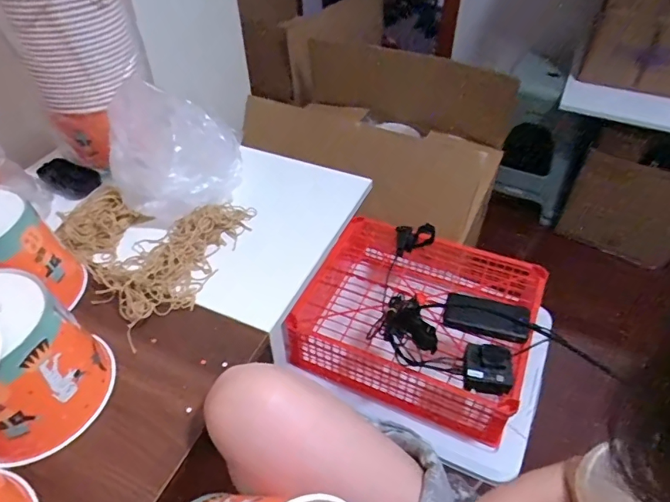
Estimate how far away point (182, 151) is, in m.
0.61
